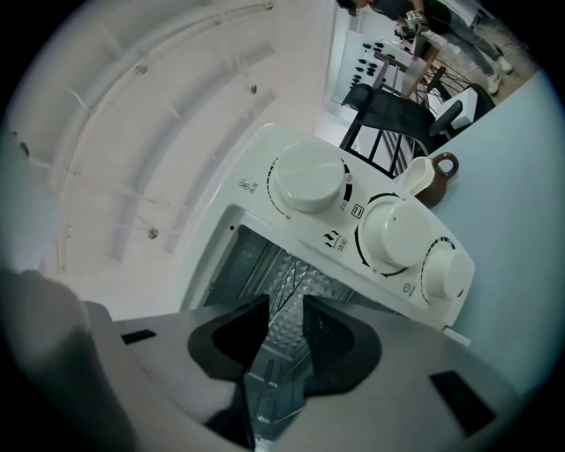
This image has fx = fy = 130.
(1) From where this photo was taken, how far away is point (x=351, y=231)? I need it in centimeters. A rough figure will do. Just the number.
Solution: 8
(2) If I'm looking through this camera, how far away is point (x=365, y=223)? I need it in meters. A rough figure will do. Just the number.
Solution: 0.07
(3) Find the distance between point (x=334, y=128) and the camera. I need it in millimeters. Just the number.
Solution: 3600
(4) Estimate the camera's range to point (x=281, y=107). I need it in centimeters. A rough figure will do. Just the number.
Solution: 329
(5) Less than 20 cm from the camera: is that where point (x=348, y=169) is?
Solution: yes
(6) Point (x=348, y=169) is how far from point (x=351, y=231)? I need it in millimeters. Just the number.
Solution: 40
